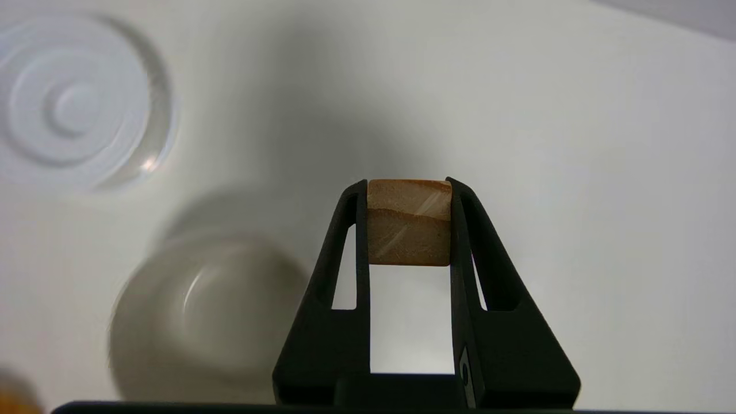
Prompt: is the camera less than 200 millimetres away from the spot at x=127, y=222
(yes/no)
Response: No.

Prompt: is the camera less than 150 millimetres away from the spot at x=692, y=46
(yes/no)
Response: No.

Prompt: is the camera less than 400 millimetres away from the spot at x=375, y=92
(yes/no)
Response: Yes.

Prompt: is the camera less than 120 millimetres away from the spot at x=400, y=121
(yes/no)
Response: No.

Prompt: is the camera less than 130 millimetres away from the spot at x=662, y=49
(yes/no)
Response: No.

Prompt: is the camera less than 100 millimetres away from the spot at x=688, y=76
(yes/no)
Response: No.

